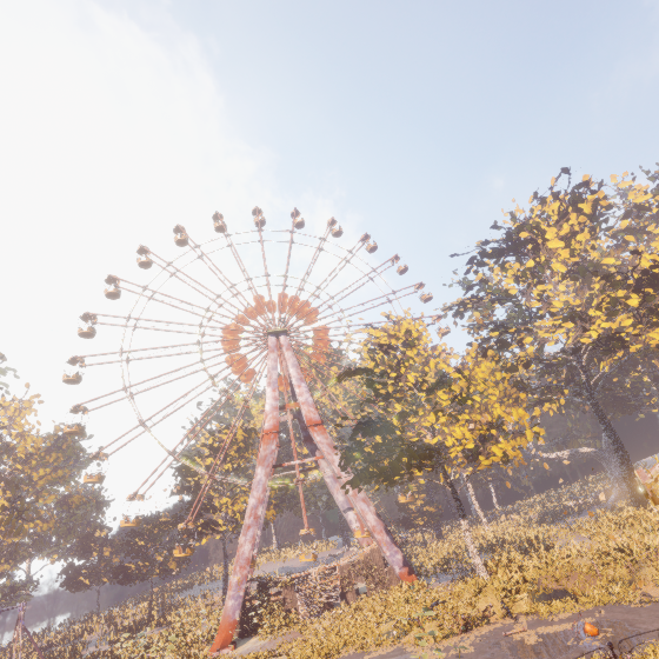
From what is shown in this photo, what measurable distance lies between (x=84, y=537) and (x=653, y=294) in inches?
2956

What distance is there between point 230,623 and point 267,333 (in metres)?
26.2

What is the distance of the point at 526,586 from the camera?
69.7 ft

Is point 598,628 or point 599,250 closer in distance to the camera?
point 598,628

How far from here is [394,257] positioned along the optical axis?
53.2 m

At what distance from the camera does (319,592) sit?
29973 millimetres

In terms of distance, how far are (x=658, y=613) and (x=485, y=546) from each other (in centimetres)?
2984

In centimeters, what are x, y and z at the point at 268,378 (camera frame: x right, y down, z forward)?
(-627, 525, 3976)

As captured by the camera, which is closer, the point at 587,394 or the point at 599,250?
the point at 587,394

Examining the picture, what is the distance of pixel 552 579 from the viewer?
20539mm

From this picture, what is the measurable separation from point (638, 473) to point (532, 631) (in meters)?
15.4

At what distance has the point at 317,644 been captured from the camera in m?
22.9

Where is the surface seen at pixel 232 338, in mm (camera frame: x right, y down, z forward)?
(-11059, 1144, 43805)

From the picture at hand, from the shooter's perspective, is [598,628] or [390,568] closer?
[598,628]

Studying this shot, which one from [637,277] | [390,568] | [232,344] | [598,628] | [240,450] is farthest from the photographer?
[240,450]

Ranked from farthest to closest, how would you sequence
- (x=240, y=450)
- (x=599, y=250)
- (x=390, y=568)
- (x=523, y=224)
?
1. (x=599, y=250)
2. (x=240, y=450)
3. (x=523, y=224)
4. (x=390, y=568)

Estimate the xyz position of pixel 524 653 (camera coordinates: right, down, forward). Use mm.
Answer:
(7981, 13279, 14753)

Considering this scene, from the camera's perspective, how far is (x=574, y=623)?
1507 centimetres

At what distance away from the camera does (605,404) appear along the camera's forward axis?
46828 mm

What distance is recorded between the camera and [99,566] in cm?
5235

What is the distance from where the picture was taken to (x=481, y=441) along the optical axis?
29674 mm

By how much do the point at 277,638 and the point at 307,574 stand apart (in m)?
9.82

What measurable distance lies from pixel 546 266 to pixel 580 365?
10.1 meters
